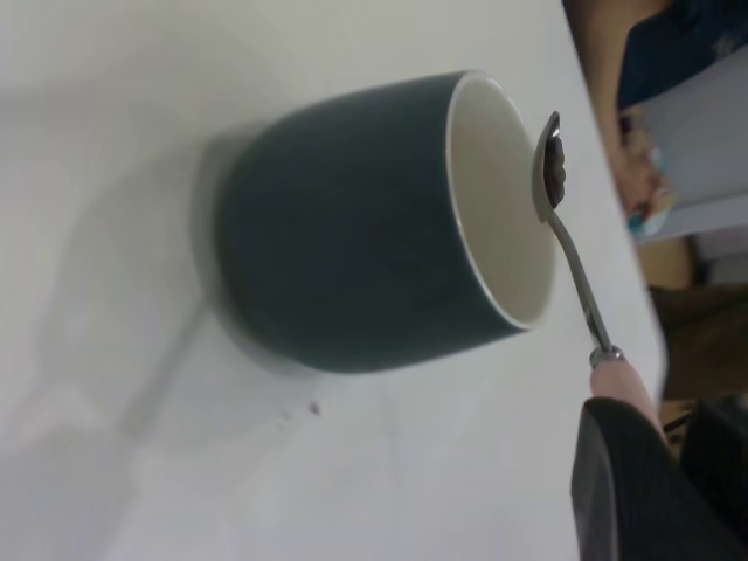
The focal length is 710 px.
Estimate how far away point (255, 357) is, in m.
0.243
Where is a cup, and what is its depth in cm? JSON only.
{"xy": [382, 242], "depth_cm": 19.8}
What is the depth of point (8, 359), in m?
0.175
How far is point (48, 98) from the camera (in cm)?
19.6
